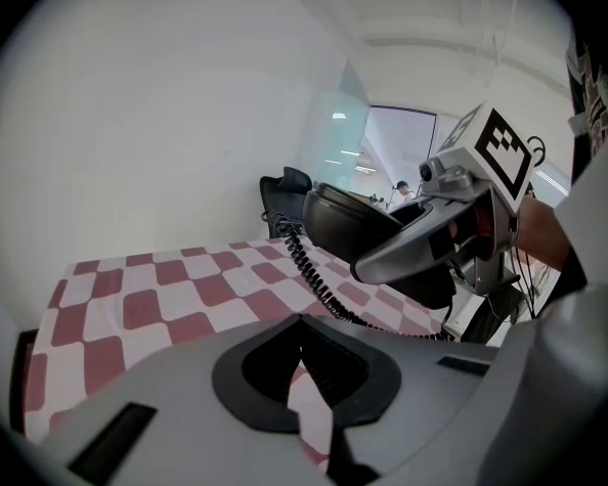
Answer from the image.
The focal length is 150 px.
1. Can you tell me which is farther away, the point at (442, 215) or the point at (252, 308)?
the point at (252, 308)
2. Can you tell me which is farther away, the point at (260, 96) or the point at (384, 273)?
the point at (260, 96)
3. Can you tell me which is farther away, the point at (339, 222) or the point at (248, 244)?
the point at (248, 244)
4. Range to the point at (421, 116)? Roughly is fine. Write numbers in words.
one hundred thirty-four centimetres
